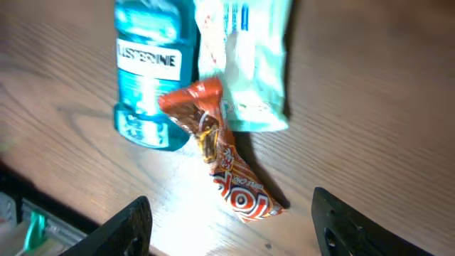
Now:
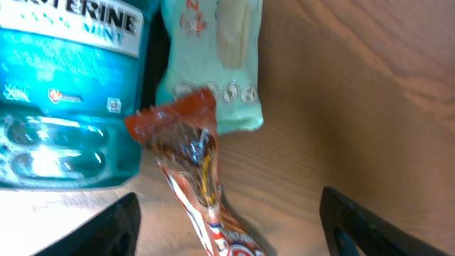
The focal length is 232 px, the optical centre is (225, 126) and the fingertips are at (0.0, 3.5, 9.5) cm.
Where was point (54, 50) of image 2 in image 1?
[138, 81]
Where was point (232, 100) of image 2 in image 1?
[247, 110]
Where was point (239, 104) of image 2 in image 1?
[253, 114]
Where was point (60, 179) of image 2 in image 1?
[146, 144]
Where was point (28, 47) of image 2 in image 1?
[129, 79]
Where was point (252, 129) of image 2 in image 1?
[273, 131]
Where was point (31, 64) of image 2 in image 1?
[131, 88]
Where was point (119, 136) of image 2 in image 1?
[168, 127]
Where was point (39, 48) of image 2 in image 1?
[133, 80]
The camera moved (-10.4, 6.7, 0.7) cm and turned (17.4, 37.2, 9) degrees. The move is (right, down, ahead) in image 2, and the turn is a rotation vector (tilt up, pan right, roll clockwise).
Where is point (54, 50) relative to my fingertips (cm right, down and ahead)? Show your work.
Same point in image 1: (138, 81)
Lens distortion: small
Corrected for the turn = (138, 81) rotated by (-17.4, -37.2, -9) degrees = (-147, 192)
Shift in x = -147 - 54 = -201 px
Pixels from centre = -147 - 225 = -372 px
Depth = (focal length · move right - pixels from centre · move ahead) / shift = (232 · (-10.4) - (-372) · 0.7) / (-201) = (-2412.8 - (-260.4)) / (-201) = -2152.4 / (-201) = 10.7 cm
Right of the camera = (x - centre x) · depth / focal length = (54 - 225) · 10.7 / 232 = -7.9 cm
Down from the camera = (y - centre y) · depth / focal length = (50 - 126) · 10.7 / 232 = -3.5 cm
Offset = (right, down, depth) - fingertips = (-7.9, -3.5, 10.7) - (0.0, 3.5, 9.5) = (-7.9, -7.0, 1.2) cm
Is that point where the fingertips would close? no
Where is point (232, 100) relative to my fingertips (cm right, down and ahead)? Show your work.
Same point in image 1: (247, 110)
Lens distortion: small
Corrected for the turn = (247, 110) rotated by (-17.4, -37.2, -9) degrees = (82, 198)
Shift in x = 82 - 232 = -150 px
Pixels from centre = 82 - 225 = -143 px
Depth = (focal length · move right - pixels from centre · move ahead) / shift = (232 · (-10.4) - (-143) · 0.7) / (-150) = (-2412.8 - (-100.1)) / (-150) = -2312.7 / (-150) = 15.4 cm
Right of the camera = (x - centre x) · depth / focal length = (232 - 225) · 15.4 / 232 = 0.5 cm
Down from the camera = (y - centre y) · depth / focal length = (100 - 126) · 15.4 / 232 = -1.7 cm
Offset = (right, down, depth) - fingertips = (0.5, -1.7, 15.4) - (0.0, 3.5, 9.5) = (0.5, -5.2, 5.9) cm
Is that point where the fingertips would close? no
